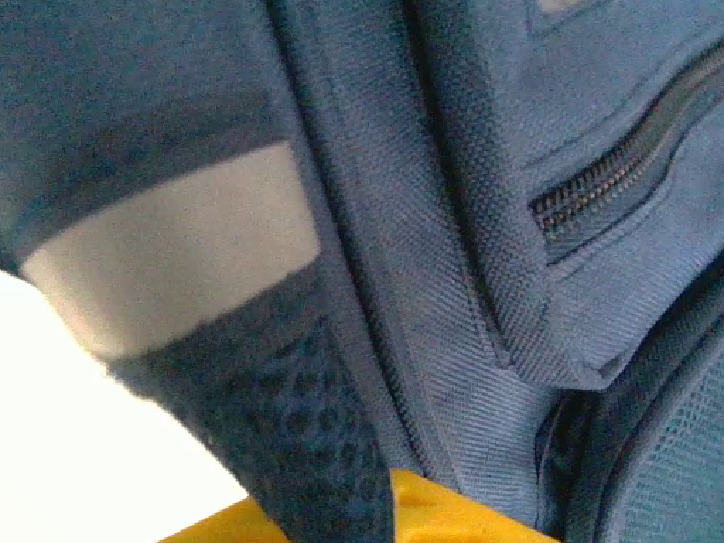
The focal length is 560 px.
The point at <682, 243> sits 5.0in from the camera.
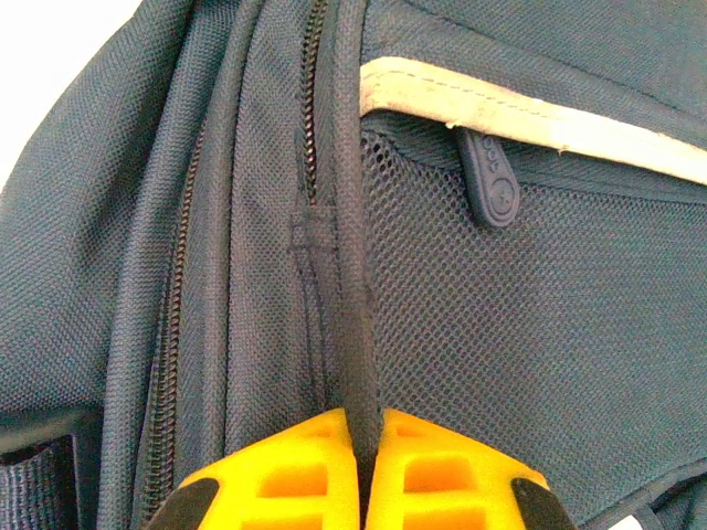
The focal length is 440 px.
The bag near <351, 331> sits 3.0in from the camera.
